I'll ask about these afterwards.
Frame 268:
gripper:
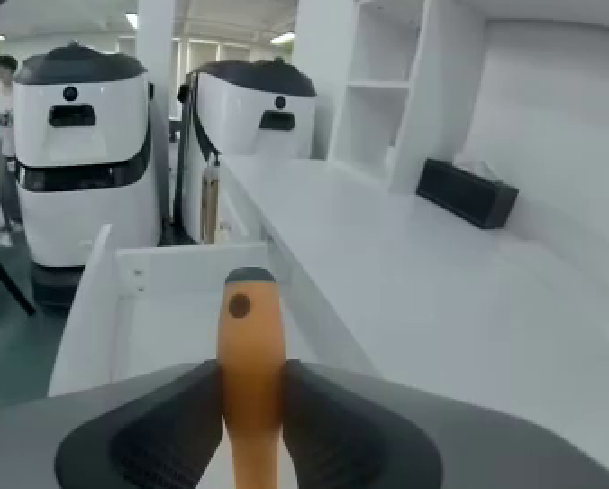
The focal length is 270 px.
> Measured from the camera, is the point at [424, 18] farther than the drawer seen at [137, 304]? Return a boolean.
true
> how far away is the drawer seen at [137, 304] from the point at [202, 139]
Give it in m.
about 0.873 m
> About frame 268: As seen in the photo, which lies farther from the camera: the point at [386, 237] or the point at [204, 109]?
the point at [204, 109]
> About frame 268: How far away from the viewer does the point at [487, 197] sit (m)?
about 0.529 m
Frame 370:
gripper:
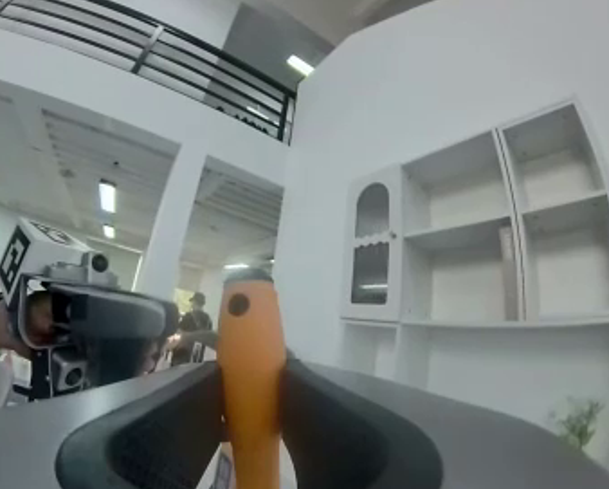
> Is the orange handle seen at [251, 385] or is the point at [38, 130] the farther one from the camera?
the point at [38, 130]
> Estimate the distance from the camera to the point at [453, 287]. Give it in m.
about 1.052 m
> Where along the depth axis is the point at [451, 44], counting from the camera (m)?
about 1.285 m
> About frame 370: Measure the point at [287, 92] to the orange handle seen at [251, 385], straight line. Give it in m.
about 2.944 m
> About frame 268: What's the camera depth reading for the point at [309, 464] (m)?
about 0.096 m
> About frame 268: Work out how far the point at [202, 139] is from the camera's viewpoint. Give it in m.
about 1.028 m
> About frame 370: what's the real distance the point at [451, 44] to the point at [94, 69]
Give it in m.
about 2.328 m
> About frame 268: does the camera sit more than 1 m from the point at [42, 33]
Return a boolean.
true
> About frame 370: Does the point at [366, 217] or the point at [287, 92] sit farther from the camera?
the point at [287, 92]
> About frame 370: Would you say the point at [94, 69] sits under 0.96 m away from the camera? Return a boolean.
false
